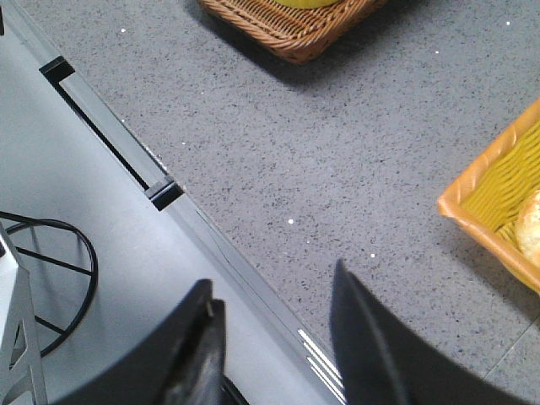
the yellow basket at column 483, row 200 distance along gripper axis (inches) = 6.7
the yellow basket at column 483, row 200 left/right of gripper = right
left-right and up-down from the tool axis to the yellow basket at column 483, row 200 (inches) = right 5.6, then down 1.3
